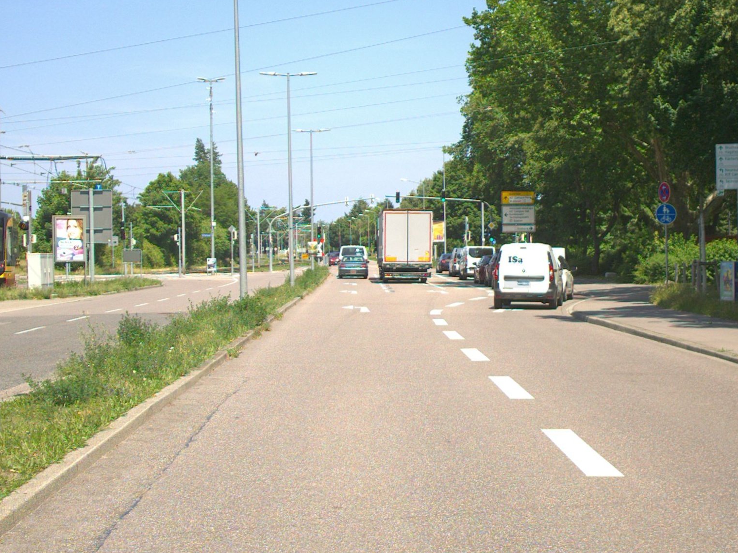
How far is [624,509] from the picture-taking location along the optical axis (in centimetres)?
1021

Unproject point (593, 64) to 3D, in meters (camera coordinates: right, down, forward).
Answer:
(9.60, -9.02, 71.26)

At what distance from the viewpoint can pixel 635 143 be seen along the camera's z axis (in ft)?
248

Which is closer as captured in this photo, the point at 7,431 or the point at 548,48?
the point at 7,431

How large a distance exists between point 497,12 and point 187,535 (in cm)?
6456

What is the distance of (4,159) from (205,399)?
554 cm

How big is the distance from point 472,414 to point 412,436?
1.99 meters

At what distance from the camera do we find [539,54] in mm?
70877

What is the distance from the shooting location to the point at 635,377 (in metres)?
20.4

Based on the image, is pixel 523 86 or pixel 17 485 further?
pixel 523 86

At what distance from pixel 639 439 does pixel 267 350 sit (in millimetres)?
12480

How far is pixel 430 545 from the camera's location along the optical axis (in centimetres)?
879

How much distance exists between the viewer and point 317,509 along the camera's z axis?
10.0 metres

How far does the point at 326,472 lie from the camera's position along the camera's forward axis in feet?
38.1

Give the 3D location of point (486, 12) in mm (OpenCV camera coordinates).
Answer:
(5125, -11416, 72286)

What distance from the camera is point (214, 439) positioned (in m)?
13.7

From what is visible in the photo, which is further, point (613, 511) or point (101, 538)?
point (613, 511)

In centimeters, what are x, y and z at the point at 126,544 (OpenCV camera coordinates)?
(-127, 140, 876)

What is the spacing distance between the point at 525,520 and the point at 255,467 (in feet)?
9.33

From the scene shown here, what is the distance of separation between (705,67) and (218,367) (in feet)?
74.6

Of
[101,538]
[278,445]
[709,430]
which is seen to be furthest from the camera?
[709,430]

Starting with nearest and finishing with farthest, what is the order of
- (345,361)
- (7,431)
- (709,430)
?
(7,431) < (709,430) < (345,361)

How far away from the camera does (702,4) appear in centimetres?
4503
